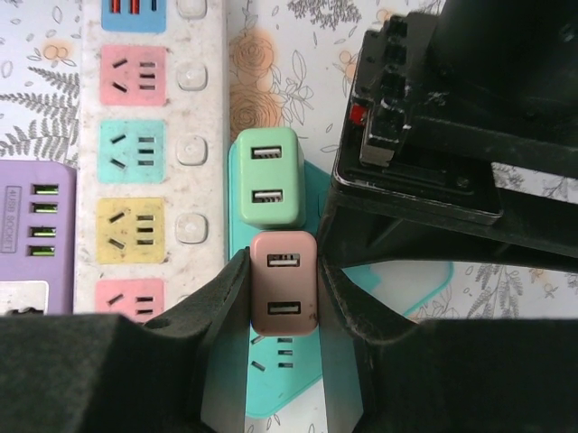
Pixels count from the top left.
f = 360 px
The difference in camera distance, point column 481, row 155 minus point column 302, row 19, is -133 mm.
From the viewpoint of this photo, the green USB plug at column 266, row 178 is 138 mm away.
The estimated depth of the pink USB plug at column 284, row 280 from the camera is 134 mm.
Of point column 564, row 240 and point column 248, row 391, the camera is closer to point column 564, row 240.
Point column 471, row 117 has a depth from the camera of 100 mm.
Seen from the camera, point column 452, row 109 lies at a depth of 102 mm.
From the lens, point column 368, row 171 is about 108 mm away.
